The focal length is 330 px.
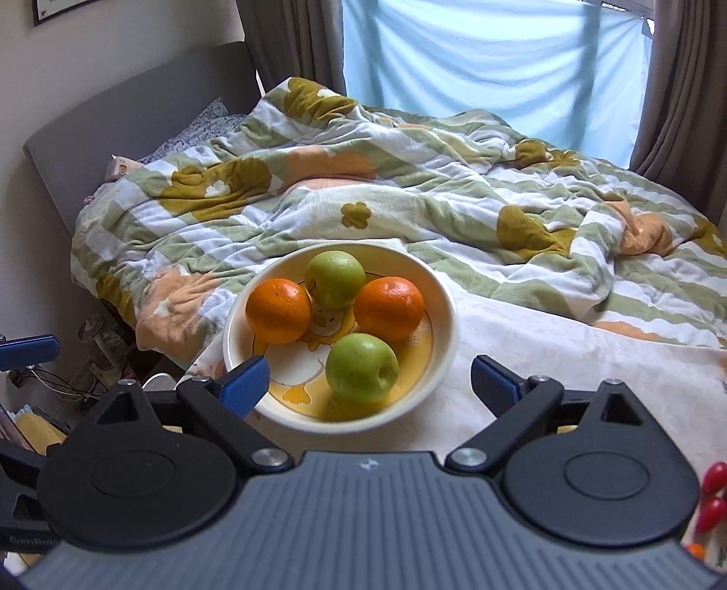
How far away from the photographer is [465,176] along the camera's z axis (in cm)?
76.1

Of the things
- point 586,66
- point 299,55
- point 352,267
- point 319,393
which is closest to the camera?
point 319,393

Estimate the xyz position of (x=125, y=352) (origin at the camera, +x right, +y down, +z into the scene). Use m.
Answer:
(-0.817, 0.249, 0.913)

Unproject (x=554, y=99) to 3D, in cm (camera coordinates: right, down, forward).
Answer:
(73.1, -70.3, 104.2)

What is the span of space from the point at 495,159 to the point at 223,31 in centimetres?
127.3

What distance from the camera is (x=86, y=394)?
838 mm

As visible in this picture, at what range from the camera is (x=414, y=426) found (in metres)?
0.232

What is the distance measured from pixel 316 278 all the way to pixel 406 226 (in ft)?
1.357

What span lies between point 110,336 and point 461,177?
1198 mm

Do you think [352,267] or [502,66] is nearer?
[352,267]

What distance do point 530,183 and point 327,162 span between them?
0.534 metres

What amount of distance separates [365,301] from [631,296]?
1.931 ft

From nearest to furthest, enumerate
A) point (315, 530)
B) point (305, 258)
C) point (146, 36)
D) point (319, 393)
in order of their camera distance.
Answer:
1. point (315, 530)
2. point (319, 393)
3. point (305, 258)
4. point (146, 36)

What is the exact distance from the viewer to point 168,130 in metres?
0.988

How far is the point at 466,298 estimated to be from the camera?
1.080ft

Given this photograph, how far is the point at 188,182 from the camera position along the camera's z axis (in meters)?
0.789

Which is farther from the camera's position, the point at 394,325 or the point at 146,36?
the point at 146,36

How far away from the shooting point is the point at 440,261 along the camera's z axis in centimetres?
61.8

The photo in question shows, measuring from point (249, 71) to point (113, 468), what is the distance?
163.6cm

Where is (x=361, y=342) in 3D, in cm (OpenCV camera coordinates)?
(-0.4, 4.3, 22.9)

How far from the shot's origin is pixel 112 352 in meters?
0.877

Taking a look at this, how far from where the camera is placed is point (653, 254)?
587 mm

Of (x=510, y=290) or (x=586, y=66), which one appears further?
(x=586, y=66)
